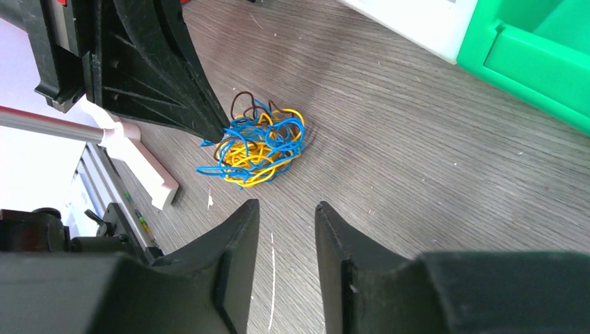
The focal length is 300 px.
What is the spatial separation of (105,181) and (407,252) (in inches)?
20.25

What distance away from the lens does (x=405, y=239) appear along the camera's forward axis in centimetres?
19.7

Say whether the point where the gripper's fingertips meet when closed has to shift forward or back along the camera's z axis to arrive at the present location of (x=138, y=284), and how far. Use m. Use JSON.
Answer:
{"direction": "back", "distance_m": 0.109}

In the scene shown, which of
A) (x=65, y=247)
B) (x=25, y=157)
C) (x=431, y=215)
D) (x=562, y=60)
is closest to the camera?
(x=562, y=60)

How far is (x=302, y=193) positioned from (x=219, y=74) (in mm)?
195

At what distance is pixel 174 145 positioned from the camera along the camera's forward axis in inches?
15.58

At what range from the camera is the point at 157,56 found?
0.521 ft

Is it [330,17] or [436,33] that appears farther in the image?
[330,17]

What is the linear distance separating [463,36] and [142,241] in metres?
0.417

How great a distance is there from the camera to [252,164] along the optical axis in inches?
10.15

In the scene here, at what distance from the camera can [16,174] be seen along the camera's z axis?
552 mm

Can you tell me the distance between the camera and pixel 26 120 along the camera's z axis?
14.48 inches

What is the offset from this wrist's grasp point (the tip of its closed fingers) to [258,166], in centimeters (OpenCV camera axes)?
(-2.5, -2.1, 10.5)

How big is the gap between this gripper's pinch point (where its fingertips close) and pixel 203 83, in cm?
10.1

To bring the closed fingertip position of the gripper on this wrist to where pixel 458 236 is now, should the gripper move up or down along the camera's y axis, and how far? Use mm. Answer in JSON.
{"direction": "down", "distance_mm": 21}

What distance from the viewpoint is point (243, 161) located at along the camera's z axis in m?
0.261

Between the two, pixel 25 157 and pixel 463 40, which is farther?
pixel 25 157

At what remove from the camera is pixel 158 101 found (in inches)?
7.48

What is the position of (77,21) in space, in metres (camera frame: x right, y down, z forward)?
(-0.095, -0.067, 0.132)

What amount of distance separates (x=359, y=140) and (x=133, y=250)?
0.337m

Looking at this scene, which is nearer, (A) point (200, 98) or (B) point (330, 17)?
(A) point (200, 98)

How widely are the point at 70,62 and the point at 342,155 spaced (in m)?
0.184

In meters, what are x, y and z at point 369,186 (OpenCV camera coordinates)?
(0.057, 0.011, 0.219)

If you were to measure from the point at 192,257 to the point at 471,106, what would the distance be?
0.611 feet

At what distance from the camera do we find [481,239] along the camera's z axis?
6.73 inches

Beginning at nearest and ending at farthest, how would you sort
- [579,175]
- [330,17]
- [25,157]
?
[579,175]
[330,17]
[25,157]

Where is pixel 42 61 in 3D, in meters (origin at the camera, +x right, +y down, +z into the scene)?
(-0.128, -0.056, 0.153)
